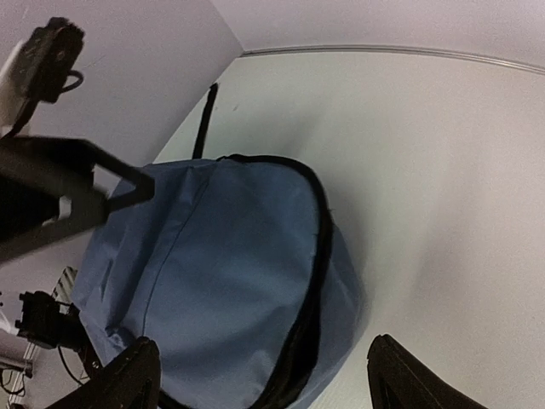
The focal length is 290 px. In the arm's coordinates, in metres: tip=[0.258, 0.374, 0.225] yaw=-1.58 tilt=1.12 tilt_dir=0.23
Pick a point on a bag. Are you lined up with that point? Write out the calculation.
Bag: at (221, 272)
Going straight down, the gripper lands at: (366, 365)
Gap right in the picture ≈ -0.103 m
Gap up in the picture ≈ 0.088 m
Picture right, in the arm's axes = (cos(yaw), sin(yaw)) = (cos(-1.58), sin(-1.58)) = (-0.009, -1.000)
Picture up, in the arm's axes = (-sin(yaw), cos(yaw)) = (1.000, -0.009)
Move = gap right · picture right + gap up · picture up = -0.103 · (-0.009, -1.000) + 0.088 · (1.000, -0.009) = (0.089, 0.102) m
New position = tip + move = (0.258, 0.374) + (0.089, 0.102) = (0.347, 0.476) m
Distance to move = √(0.089² + 0.102²) = 0.135 m
Lined up (within 0.02 m)? 0.135 ≥ 0.02, so no
